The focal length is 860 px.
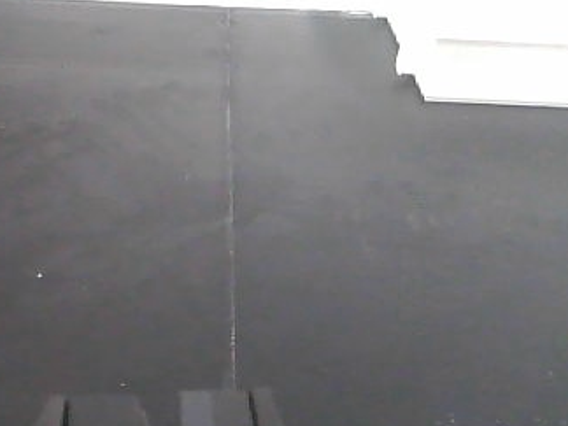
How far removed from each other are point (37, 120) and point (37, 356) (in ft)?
0.772

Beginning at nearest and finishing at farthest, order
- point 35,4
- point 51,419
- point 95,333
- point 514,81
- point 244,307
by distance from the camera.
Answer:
point 51,419, point 95,333, point 244,307, point 514,81, point 35,4

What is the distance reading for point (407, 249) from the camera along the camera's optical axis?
0.453 m

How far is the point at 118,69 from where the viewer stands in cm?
62.9

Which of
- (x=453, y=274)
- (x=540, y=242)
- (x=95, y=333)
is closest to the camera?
(x=95, y=333)

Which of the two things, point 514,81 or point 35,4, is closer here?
point 514,81

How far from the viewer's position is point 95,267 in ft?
1.335

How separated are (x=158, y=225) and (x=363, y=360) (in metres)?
0.135

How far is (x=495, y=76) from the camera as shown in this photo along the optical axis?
24.37 inches

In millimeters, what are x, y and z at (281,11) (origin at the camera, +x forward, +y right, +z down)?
(773, -3, -176)

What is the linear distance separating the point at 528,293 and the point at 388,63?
0.295m

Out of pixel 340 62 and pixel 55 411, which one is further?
pixel 340 62

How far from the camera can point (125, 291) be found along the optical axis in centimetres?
39.3

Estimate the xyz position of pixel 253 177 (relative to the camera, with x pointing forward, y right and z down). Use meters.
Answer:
(0.504, -0.017, -0.020)

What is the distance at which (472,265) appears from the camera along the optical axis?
0.447 meters

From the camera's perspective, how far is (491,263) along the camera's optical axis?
1.477 ft

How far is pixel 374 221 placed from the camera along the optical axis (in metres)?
0.475

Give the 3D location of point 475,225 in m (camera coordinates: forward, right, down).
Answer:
(0.483, 0.101, 0.007)

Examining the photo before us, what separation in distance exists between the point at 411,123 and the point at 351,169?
8.5 cm

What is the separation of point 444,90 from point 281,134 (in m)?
0.134

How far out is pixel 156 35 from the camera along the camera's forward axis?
0.692 meters

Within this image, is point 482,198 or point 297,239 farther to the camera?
point 482,198

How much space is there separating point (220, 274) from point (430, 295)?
0.098 meters
